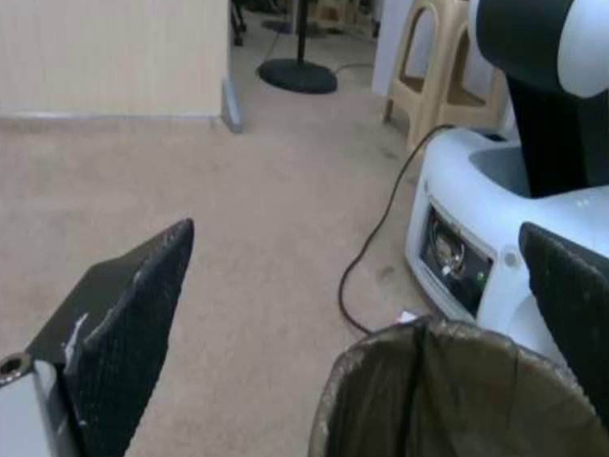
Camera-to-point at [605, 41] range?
514 mm.
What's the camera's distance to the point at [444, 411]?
365 mm.
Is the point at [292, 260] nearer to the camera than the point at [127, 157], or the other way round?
The point at [292, 260].
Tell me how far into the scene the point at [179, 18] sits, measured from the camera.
1261 mm.
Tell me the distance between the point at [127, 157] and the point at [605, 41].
1071 mm.
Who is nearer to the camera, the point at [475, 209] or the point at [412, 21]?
The point at [475, 209].
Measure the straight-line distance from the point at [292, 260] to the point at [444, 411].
534 mm.
